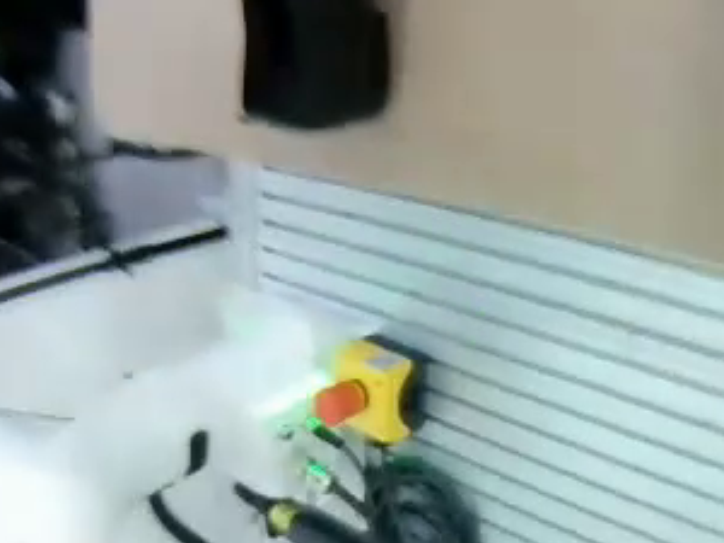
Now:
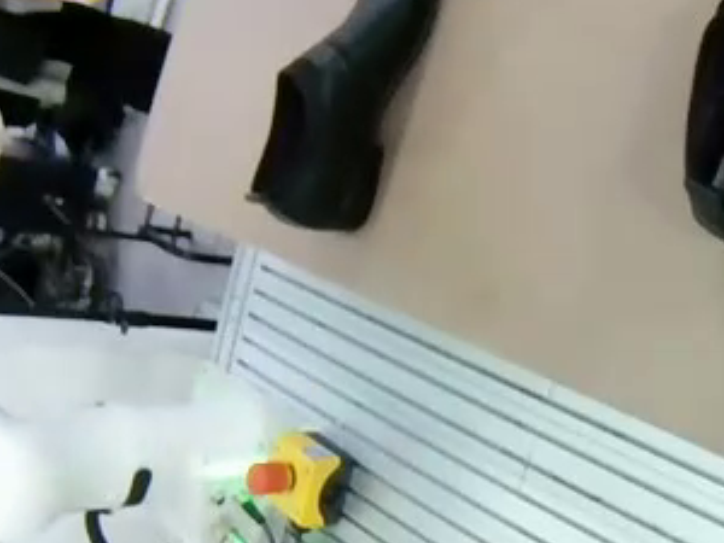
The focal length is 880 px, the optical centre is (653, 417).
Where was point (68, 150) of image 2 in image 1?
[13, 90]
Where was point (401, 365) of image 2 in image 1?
[456, 242]
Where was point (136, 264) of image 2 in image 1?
[117, 178]
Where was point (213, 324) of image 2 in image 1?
[223, 233]
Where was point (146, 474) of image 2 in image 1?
[201, 436]
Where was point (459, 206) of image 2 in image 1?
[504, 62]
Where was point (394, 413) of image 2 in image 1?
[461, 297]
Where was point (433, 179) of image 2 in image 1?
[461, 36]
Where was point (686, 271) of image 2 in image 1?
out of view
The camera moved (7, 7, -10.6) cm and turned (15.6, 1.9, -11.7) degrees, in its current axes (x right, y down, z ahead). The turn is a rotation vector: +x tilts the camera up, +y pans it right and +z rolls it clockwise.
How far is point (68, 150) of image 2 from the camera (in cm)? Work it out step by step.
In image 1: (13, 90)
Lens distortion: too large to triangulate
Estimated depth ≈ 266.3 cm
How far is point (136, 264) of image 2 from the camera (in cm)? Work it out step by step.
In image 1: (117, 178)
Lens distortion: too large to triangulate
Estimated depth ≈ 250.3 cm
